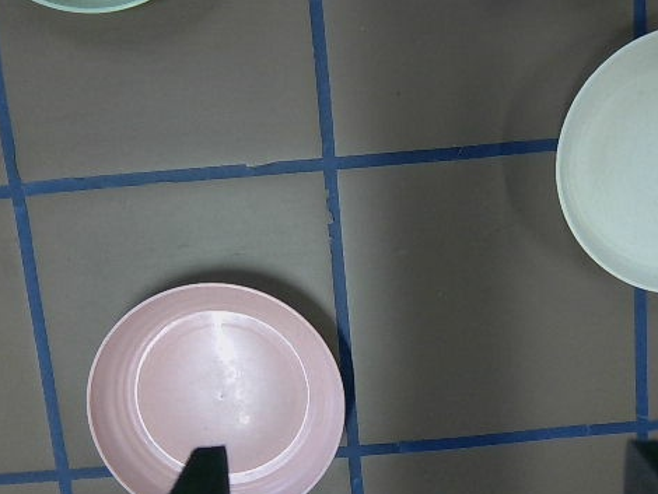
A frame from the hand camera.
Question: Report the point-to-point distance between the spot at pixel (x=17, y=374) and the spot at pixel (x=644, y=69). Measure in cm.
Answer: around 55.0 cm

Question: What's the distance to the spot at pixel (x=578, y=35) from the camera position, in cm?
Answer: around 47.3 cm

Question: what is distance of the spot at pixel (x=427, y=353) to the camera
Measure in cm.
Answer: around 53.1 cm

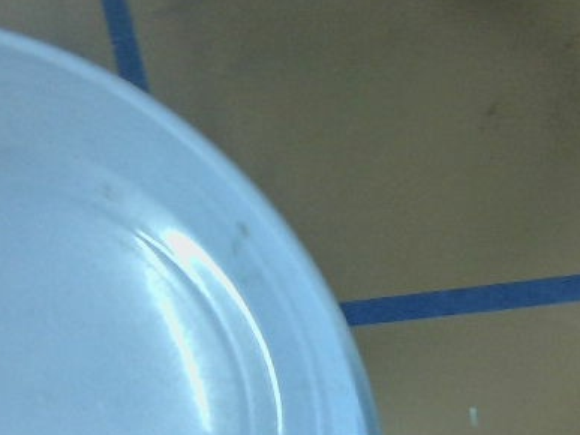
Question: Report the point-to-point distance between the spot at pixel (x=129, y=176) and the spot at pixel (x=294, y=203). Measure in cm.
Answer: around 10.8 cm

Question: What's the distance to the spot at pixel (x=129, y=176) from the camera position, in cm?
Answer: around 15.5 cm

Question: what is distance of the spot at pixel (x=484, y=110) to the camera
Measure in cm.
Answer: around 23.6 cm

